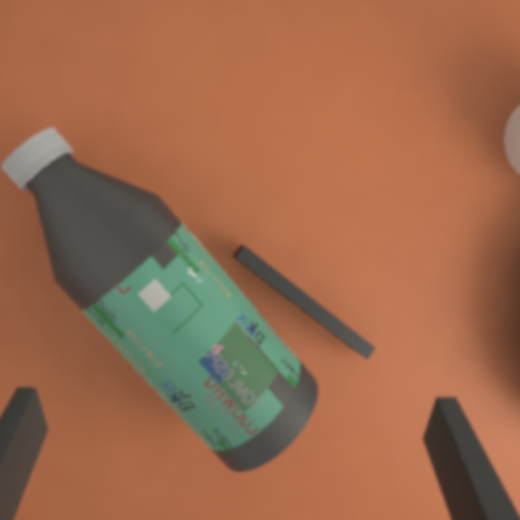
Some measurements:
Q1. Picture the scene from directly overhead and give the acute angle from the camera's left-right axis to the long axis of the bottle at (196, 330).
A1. About 50 degrees

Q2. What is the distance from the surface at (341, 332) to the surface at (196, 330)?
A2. About 10.9 centimetres

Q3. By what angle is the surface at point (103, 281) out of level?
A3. About 23 degrees

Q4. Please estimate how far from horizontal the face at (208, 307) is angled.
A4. About 26 degrees

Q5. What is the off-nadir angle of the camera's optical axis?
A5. About 17 degrees

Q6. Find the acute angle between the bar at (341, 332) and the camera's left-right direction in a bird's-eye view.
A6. About 38 degrees

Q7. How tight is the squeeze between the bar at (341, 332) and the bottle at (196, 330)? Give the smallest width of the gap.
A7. About 1.6 centimetres

